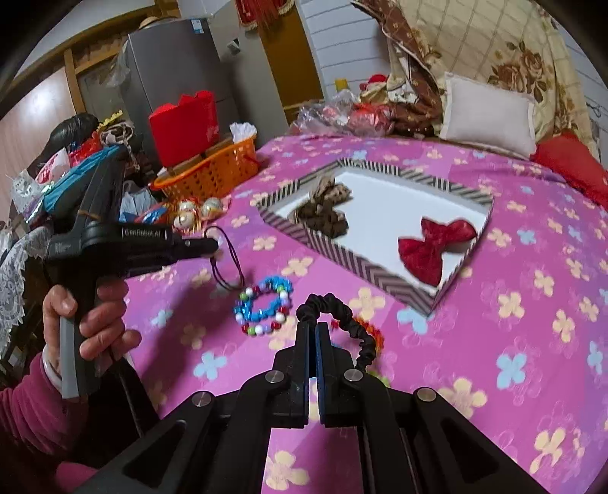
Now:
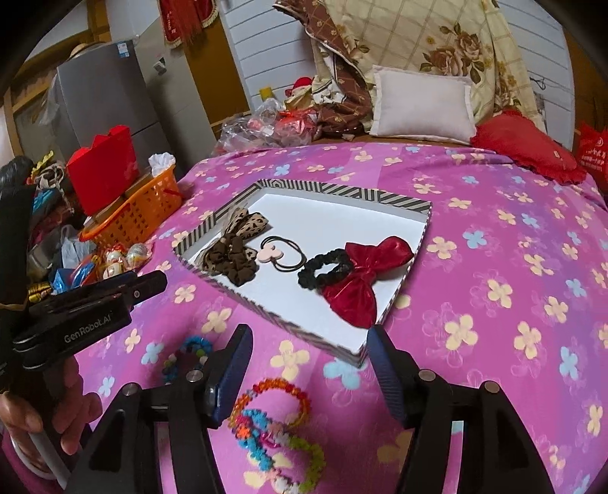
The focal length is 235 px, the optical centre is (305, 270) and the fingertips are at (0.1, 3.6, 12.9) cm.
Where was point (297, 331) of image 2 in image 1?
[380, 275]
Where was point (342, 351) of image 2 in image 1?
[421, 293]
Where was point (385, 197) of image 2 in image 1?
[455, 188]
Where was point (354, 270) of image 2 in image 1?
[427, 239]
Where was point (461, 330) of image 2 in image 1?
[511, 303]
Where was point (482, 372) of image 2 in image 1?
[526, 341]
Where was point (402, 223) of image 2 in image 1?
[468, 212]
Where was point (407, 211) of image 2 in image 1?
[473, 203]
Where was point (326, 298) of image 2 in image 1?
[402, 256]
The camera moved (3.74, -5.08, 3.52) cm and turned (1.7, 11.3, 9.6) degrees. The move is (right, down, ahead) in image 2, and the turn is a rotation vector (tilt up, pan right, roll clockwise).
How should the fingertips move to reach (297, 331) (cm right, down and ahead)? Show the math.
Match in image 1: (380, 275)
Lens distortion: small
Corrected for the turn = (380, 275) rotated by (-1.7, -11.3, -9.6) degrees = (332, 273)
Shift in y = 273 - 331 = -58 px
Pixels from centre = 273 - 270 = 3 px
Depth = (focal length * move down - pixels from centre * move ahead) / shift = (235 * (-5.08) - 3 * 3.52) / (-58) = (-1193.8 - 10.56) / (-58) = -1204.36 / (-58) = 20.8 cm
Right of the camera ≈ -0.8 cm
Down from the camera ≈ 5.5 cm
From the fingertips = (right, down, depth) - fingertips = (-0.8, 5.5, 20.8) - (0.1, 3.6, 12.9) = (-0.9, 1.9, 7.9) cm
Between the fingers? no
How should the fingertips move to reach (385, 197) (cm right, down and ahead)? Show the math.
Match in image 1: (455, 188)
Lens distortion: too large to triangulate
Estimated depth ≈ 31.1 cm
Right of the camera ≈ 11.4 cm
Down from the camera ≈ -10.4 cm
From the fingertips = (right, down, depth) - fingertips = (11.4, -10.4, 31.1) - (0.1, 3.6, 12.9) = (11.3, -14.0, 18.2) cm
Between the fingers? no
